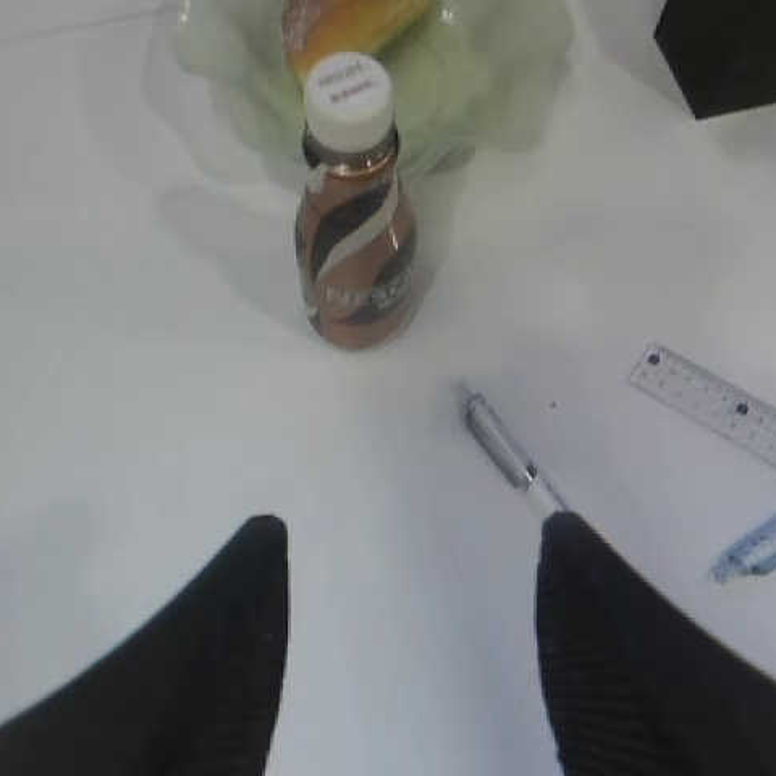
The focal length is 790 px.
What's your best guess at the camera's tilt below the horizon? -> 68°.
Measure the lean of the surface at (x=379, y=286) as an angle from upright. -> 5°.
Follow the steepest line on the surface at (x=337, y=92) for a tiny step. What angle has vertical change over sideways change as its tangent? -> 11°.
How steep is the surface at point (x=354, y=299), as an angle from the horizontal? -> 86°.
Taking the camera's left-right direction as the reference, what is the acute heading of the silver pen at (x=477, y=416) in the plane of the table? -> 56°.
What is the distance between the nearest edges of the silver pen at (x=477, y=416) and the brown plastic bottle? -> 4cm.
